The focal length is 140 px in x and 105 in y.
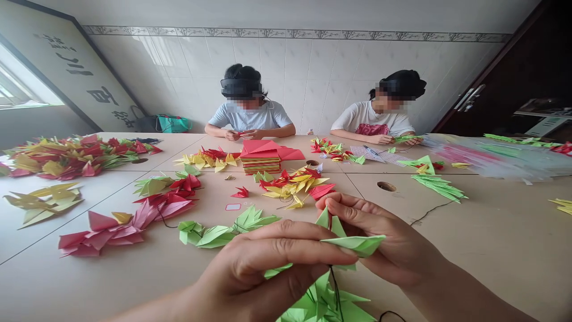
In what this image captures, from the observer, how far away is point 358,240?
8.1 centimetres

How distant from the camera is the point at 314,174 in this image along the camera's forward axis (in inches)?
18.91

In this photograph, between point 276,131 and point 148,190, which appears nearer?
point 148,190

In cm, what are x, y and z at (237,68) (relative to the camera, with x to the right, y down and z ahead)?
(-19.7, -55.7, 63.4)

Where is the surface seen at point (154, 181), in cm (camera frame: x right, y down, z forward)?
(-36.7, 7.7, 40.7)

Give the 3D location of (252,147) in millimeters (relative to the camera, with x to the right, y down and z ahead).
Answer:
(-104, -68, 509)

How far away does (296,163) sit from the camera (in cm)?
59.4

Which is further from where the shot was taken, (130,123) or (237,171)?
(130,123)

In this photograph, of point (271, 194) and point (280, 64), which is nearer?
point (271, 194)

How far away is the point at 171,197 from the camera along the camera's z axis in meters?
0.37

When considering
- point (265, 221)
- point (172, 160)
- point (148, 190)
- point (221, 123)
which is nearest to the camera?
point (265, 221)

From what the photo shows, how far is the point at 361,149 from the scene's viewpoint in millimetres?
734

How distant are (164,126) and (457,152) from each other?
2.64 meters

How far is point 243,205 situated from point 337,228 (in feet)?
0.98

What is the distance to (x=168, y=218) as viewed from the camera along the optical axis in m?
0.34

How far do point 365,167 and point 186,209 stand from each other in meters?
0.63

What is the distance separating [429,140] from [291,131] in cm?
82.1

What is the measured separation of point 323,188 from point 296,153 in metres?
0.31

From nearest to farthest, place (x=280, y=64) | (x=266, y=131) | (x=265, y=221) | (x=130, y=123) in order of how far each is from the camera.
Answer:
(x=265, y=221) < (x=266, y=131) < (x=280, y=64) < (x=130, y=123)

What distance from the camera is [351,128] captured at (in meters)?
1.01

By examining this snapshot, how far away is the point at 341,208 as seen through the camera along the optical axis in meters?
0.14

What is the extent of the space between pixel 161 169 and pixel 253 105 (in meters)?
0.59

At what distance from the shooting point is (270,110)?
0.91 meters
